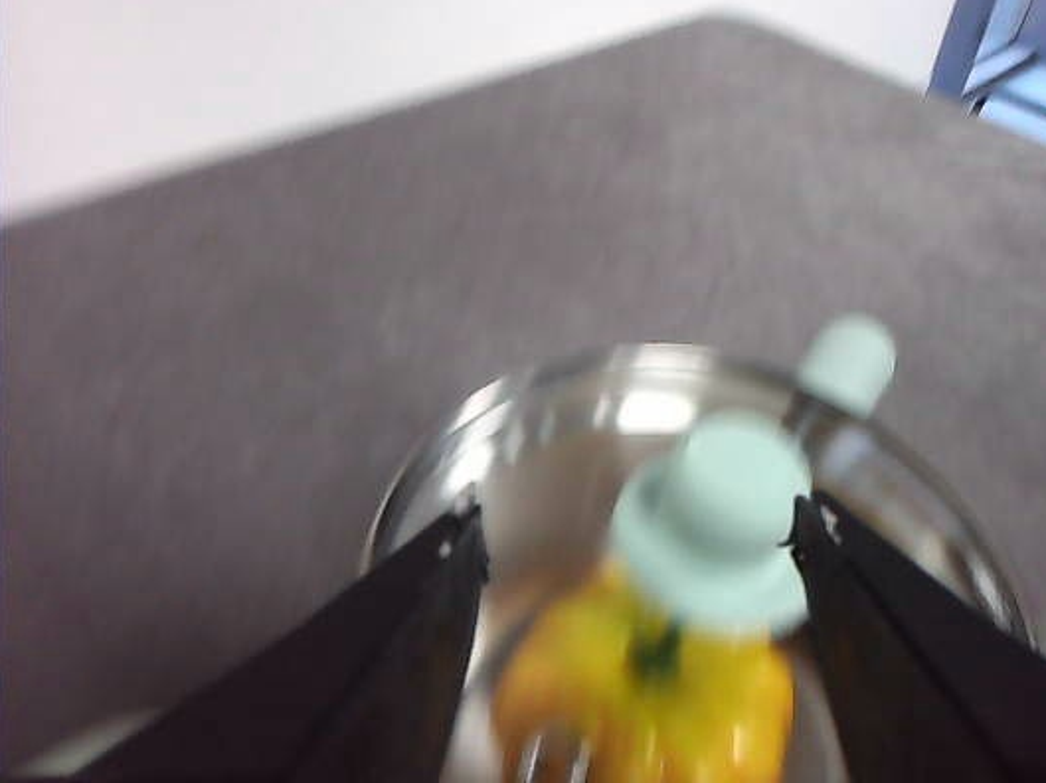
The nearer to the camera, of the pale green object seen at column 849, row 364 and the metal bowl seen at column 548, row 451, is the metal bowl.
